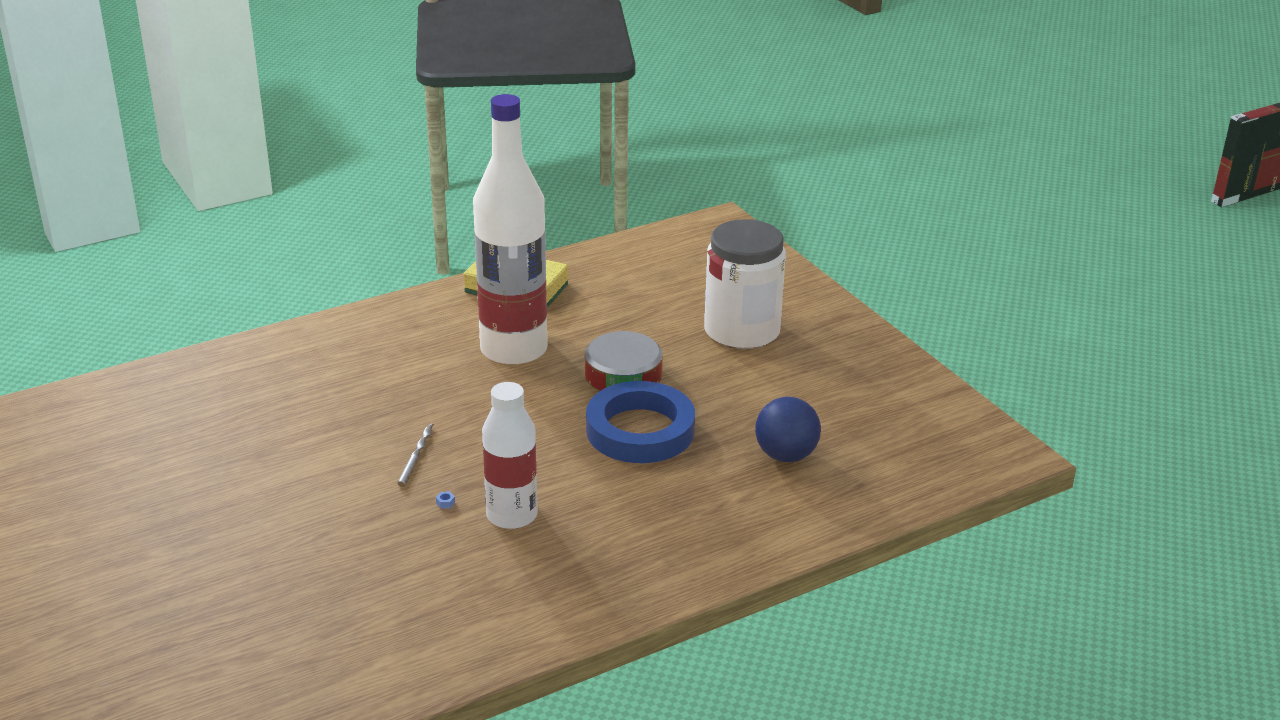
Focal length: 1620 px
Query: Can you tell how far point (803, 433) is from the camera? Use a full sentence.
Result: As far as I can tell, point (803, 433) is 162 cm from the camera.
Query: Please estimate how far the jar at (744, 284) lies from the bottle at (510, 246). Use a full sentence.
Result: A straight line from the jar at (744, 284) to the bottle at (510, 246) would be 26 cm long.
Query: What's the camera's distance to the jar at (744, 284)? Use a full sentence.
Result: The z-distance from the camera to the jar at (744, 284) is 178 cm.
Query: How far would I have to move to get from point (746, 343) to point (1253, 429) in a straight line? Use a full sentence.
Result: The direct distance between point (746, 343) and point (1253, 429) works out to 159 cm.
Query: Estimate how far point (326, 387) lies from point (749, 286) in the physical scene. Use a full sentence.
Result: A straight line from point (749, 286) to point (326, 387) would be 47 cm long.
